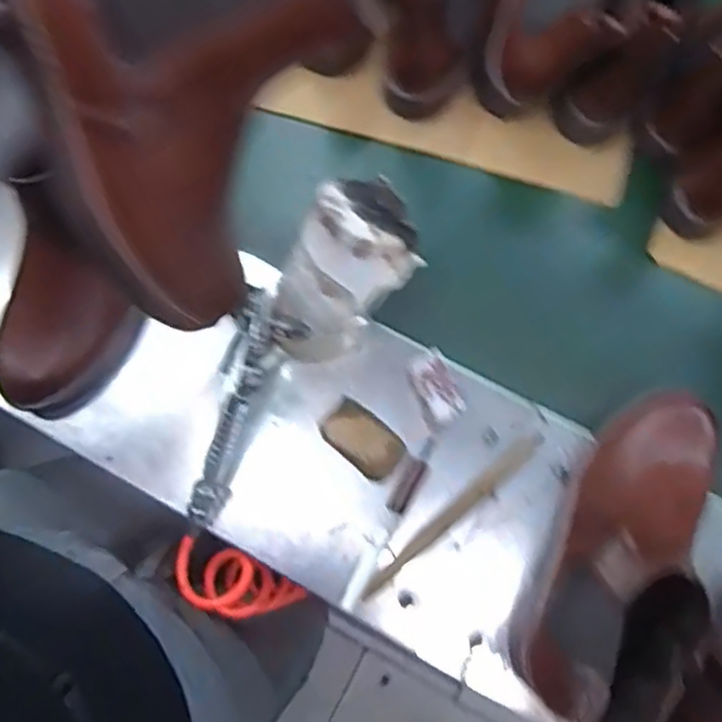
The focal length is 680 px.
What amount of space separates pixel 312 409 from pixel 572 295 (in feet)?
1.278

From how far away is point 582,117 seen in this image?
65.6 cm

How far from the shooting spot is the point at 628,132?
687 mm

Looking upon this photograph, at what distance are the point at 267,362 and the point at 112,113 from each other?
315 mm

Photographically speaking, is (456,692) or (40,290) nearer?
(40,290)

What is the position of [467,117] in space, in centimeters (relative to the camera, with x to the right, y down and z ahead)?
(10.8, -24.6, 68.9)

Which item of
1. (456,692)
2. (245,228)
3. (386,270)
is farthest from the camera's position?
(456,692)

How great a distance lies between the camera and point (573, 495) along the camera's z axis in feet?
1.826

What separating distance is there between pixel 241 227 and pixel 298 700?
95.3 centimetres

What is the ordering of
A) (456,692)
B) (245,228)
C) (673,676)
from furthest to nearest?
(456,692) > (245,228) > (673,676)

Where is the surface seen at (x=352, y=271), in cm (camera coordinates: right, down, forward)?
(-0.6, -6.7, 50.5)

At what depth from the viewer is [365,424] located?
1.878 feet

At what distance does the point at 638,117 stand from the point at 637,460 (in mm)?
339

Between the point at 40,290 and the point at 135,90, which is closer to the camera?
the point at 135,90

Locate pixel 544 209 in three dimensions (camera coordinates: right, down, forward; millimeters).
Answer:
(213, -177, 791)

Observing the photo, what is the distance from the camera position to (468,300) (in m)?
0.880

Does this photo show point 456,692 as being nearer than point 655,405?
No

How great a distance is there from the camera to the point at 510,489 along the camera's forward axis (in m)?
0.580

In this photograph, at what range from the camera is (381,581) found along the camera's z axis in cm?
55.1

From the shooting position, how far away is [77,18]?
28.6cm

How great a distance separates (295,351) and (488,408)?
0.177 metres

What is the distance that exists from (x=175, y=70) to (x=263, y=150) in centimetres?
41.9

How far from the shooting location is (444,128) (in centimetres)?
69.1
